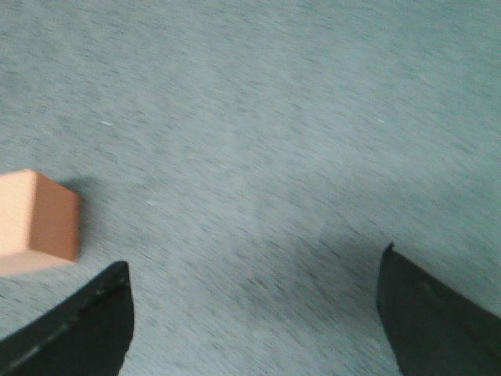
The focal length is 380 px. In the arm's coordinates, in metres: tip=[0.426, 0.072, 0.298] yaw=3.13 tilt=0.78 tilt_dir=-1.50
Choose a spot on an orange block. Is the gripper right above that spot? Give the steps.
Orange block: pixel (39, 211)
Spot straight below the gripper: (277, 323)
Error right in the image ≈ -0.164 m
Error up in the image ≈ 0.074 m
Image right, in the arm's axes = (cos(yaw), sin(yaw)) = (cos(3.13), sin(3.13)) = (-1.000, 0.012)
Image up, in the arm's axes = (-sin(yaw), cos(yaw)) = (-0.012, -1.000)
Move = error right * image right + error up * image up = -0.164 * (-1.000, 0.012) + 0.074 * (-0.012, -1.000) = (0.163, -0.076) m
Target = tip + move = (0.426, 0.072) + (0.163, -0.076) = (0.589, -0.004) m
Distance to move = sqrt(0.163^2 + (-0.076)^2) = 0.180 m
Lined up (within 0.02 m)? 0.180 >= 0.02, so no
